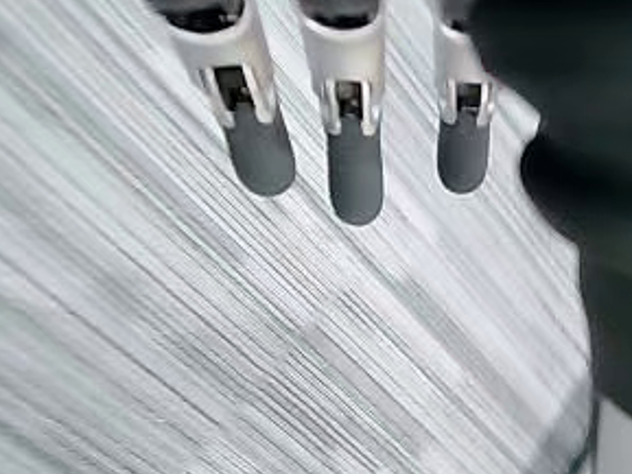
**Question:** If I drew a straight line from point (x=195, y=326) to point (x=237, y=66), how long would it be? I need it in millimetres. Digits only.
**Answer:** 467

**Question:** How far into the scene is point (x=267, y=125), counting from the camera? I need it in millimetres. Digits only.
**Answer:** 158

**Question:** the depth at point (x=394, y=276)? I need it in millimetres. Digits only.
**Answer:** 690

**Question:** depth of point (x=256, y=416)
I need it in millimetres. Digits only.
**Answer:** 601

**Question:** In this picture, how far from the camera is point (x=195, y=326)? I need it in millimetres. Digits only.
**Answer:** 588

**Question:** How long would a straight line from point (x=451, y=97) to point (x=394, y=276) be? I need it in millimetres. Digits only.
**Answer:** 552

